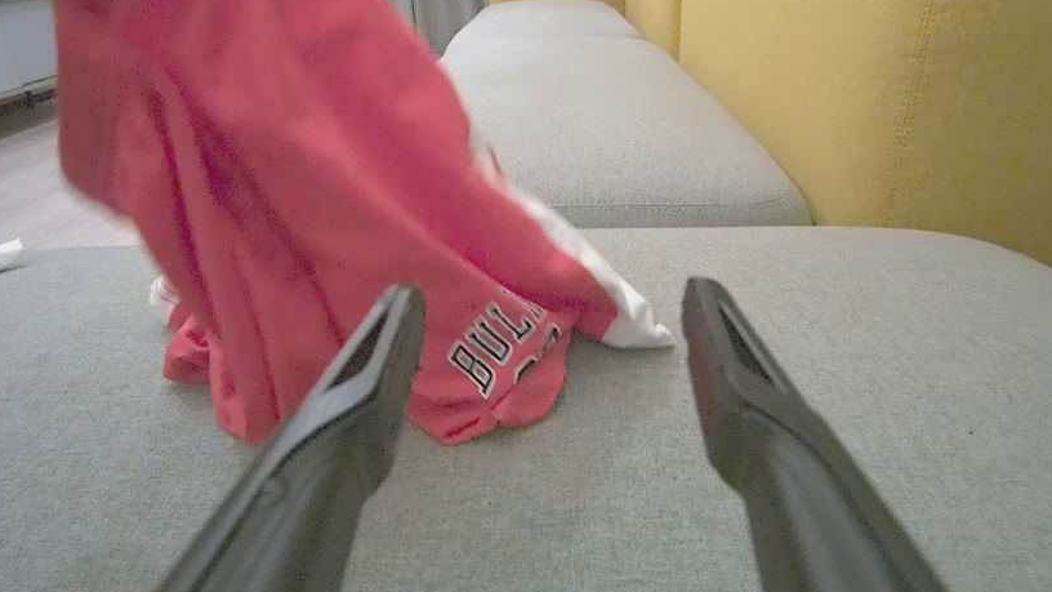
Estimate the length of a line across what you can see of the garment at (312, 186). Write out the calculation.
True span ≈ 13.2 cm
Opposite edges: (181, 300), (443, 75)
Apparent span = √((443 - 181)² + (300 - 75)²) = 345 px
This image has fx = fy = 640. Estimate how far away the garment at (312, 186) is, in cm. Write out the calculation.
Depth = focal length × true span / apparent span = 640 × 13.2 / 345 = 24.5 cm
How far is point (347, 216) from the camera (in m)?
0.24
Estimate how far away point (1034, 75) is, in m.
0.53
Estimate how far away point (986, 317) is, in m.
0.36
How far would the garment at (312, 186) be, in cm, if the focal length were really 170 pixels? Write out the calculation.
Depth = focal length × true span / apparent span = 170 × 13.2 / 345 = 6.5 cm
